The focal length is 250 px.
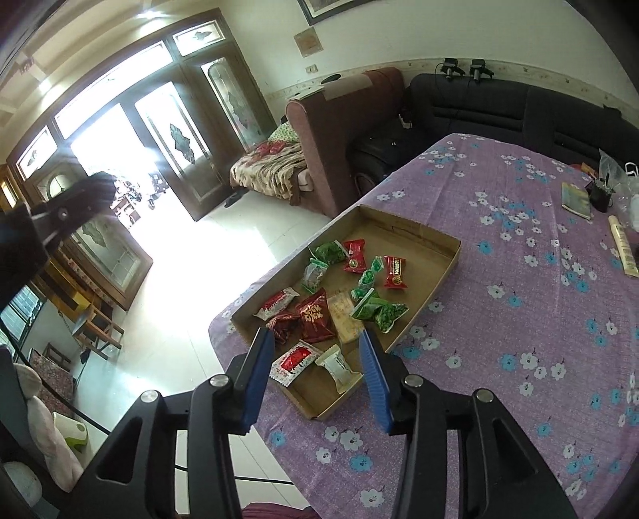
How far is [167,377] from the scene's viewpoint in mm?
1292

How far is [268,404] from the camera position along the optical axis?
275 mm

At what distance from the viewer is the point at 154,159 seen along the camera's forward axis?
216.6 centimetres

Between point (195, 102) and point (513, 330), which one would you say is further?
point (195, 102)

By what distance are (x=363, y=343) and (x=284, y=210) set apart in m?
2.10

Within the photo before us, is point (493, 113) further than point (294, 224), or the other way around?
point (294, 224)

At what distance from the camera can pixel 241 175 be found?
7.632 feet

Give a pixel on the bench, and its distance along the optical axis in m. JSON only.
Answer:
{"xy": [519, 303], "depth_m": 0.247}

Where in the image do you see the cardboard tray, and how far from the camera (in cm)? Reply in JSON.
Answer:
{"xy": [415, 229], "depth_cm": 36.2}

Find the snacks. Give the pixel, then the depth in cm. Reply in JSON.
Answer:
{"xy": [345, 317], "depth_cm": 31.8}

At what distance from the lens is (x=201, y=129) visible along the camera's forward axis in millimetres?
2372

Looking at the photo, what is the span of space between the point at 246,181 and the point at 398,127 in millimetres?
1605

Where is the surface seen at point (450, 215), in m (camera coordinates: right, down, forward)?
(0.244, -0.101, 0.393)

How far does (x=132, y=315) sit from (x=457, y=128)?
3093 mm

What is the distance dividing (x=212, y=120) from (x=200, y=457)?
10.683 ft

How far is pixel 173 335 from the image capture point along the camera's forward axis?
1537 mm

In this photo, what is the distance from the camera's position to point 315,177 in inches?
59.33

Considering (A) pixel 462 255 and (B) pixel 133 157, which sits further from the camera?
(B) pixel 133 157

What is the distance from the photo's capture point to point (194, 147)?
243.4 cm

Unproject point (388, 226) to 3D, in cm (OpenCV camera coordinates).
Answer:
(12.5, -7.6, 40.9)
